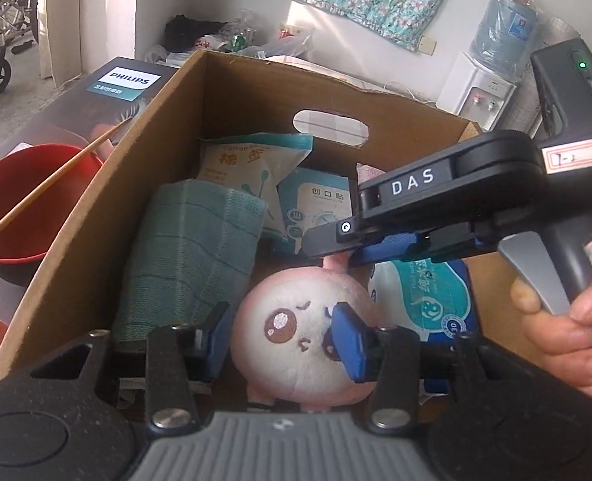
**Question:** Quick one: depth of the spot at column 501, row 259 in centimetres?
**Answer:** 25.7 cm

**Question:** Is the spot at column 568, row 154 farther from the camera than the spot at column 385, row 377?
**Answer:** yes

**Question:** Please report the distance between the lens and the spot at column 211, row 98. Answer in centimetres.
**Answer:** 33.8 cm

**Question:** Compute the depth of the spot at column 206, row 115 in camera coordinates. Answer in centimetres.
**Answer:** 34.9 cm

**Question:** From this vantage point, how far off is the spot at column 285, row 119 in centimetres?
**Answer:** 35.5 cm

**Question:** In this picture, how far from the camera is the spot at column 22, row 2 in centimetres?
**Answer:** 108.5 cm

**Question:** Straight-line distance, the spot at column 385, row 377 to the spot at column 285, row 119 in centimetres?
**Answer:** 31.9 cm

